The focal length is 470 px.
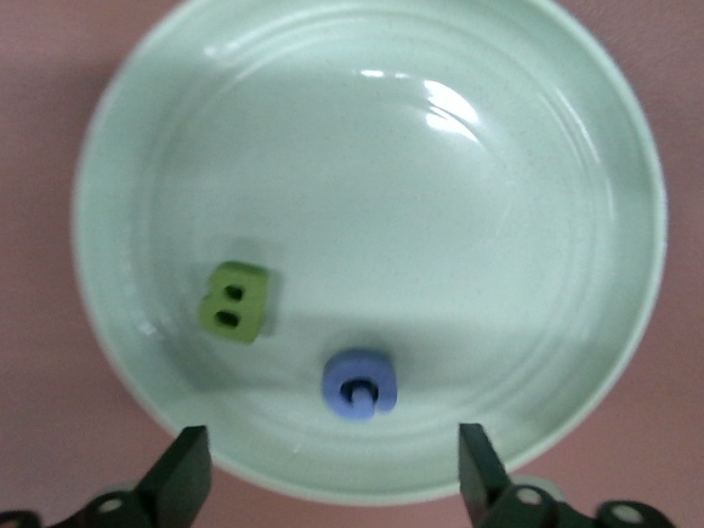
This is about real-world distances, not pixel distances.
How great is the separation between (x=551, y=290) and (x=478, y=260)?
0.102 ft

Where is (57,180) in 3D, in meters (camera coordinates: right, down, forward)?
(-0.110, -0.031, 0.177)

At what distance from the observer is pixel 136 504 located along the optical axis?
0.354 feet

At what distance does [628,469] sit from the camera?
21.5cm

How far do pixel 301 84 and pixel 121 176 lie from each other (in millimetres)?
68

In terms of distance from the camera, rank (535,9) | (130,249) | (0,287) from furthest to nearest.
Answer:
(0,287), (130,249), (535,9)

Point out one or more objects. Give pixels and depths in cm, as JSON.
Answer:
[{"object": "blue letter", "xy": [361, 384], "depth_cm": 19.7}]

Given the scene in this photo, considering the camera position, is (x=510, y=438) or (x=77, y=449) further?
(x=77, y=449)

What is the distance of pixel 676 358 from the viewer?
0.19 m

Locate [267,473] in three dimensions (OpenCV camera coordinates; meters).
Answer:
(-0.035, 0.087, 0.195)

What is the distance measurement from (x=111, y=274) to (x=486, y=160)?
14.0 centimetres

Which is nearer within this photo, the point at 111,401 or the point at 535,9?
the point at 535,9

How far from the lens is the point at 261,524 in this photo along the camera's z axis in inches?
9.18

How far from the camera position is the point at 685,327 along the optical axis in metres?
0.19

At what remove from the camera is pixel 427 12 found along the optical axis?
14.6cm

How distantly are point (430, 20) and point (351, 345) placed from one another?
0.12m

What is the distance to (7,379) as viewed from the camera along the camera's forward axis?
0.21m

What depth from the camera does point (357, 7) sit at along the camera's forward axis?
0.15m
